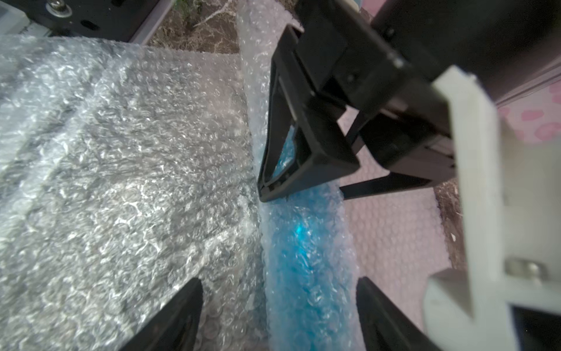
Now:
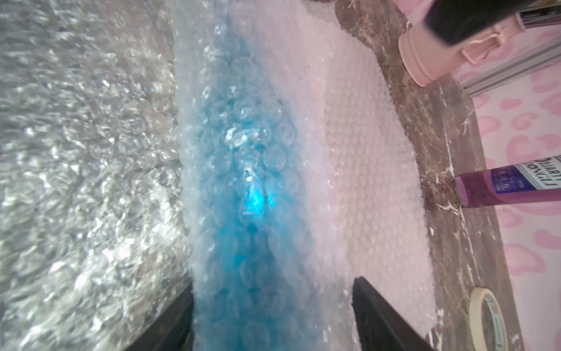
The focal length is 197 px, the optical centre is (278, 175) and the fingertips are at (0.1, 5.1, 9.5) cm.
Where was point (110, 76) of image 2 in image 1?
[214, 127]
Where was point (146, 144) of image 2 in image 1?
[233, 168]
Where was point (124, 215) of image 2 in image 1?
[225, 213]
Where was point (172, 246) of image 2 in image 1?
[252, 234]
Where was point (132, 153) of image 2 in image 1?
[226, 174]
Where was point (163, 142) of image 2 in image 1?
[242, 166]
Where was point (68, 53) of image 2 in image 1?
[193, 116]
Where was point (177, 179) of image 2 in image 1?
[251, 191]
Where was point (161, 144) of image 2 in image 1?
[241, 168]
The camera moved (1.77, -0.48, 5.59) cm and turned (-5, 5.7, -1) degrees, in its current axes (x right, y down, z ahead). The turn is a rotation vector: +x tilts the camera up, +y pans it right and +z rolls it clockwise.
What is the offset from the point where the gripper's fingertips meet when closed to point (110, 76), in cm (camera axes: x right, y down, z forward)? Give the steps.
In image 1: (214, 127)
Lens distortion: small
With the camera's turn undone = (214, 127) rotated by (5, -5.7, 1) degrees = (191, 105)
Shift in x = 191 - 110 = 81 px
Pixels from centre = 191 - 278 = -87 px
Depth = (focal length * move right - pixels from centre * move ahead) / shift = (197 * 1.77 - (-87) * 5.59) / 81 = (348.69 - (-486.33)) / 81 = 835.02 / 81 = 10.3 cm
Right of the camera ≈ -8.8 cm
Down from the camera ≈ -4.9 cm
Offset = (right, down, depth) - fingertips = (-8.8, -4.9, 10.3) - (0.1, 5.1, 9.5) = (-8.9, -10.0, 0.8) cm
Between the fingers? no
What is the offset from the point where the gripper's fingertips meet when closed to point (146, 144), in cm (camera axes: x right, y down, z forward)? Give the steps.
In image 1: (233, 168)
Lens distortion: small
With the camera's turn undone = (233, 168) rotated by (5, -5.7, 1) degrees = (212, 149)
Shift in x = 212 - 146 = 66 px
Pixels from centre = 212 - 278 = -66 px
Depth = (focal length * move right - pixels from centre * move ahead) / shift = (197 * 1.77 - (-66) * 5.59) / 66 = (348.69 - (-368.94)) / 66 = 717.63 / 66 = 10.9 cm
Right of the camera = (x - centre x) * depth / focal length = (146 - 278) * 10.9 / 197 = -7.3 cm
Down from the camera = (y - centre y) * depth / focal length = (144 - 175) * 10.9 / 197 = -1.7 cm
Offset = (right, down, depth) - fingertips = (-7.3, -1.7, 10.9) - (0.1, 5.1, 9.5) = (-7.4, -6.8, 1.4) cm
Between the fingers? no
